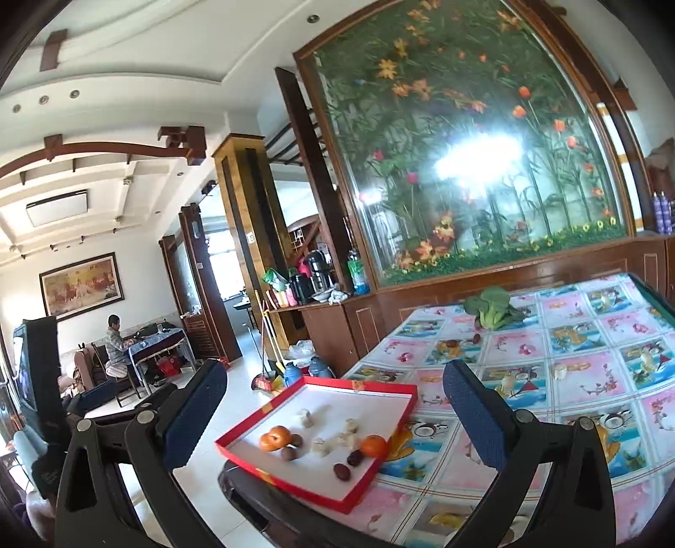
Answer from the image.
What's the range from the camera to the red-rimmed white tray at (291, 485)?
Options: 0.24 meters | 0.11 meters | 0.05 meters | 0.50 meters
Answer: 0.24 meters
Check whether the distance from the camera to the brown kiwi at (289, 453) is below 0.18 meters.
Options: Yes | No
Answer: No
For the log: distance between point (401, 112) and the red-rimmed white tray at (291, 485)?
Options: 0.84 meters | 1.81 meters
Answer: 1.81 meters
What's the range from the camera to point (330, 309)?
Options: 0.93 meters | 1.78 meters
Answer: 1.78 meters
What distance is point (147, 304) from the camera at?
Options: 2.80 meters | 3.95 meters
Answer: 3.95 meters
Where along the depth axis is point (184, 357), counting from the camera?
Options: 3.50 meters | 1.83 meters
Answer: 3.50 meters
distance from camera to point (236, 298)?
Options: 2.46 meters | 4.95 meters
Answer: 4.95 meters
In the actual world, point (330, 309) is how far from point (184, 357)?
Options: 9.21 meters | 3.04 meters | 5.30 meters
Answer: 3.04 meters
